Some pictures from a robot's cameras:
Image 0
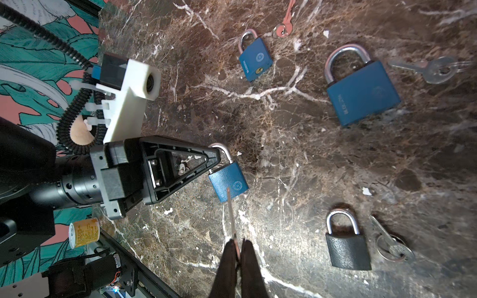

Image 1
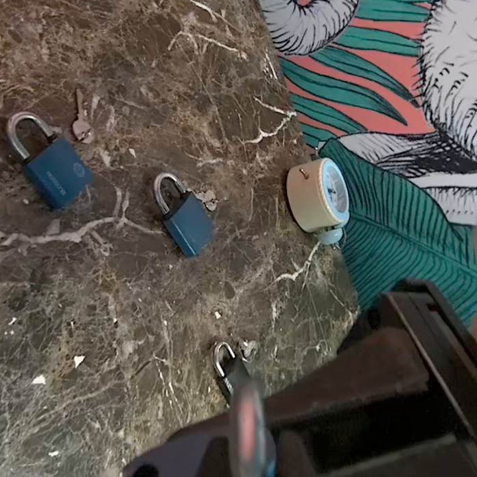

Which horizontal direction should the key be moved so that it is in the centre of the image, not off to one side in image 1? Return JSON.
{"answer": "right"}
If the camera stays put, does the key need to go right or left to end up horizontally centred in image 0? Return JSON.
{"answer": "left"}
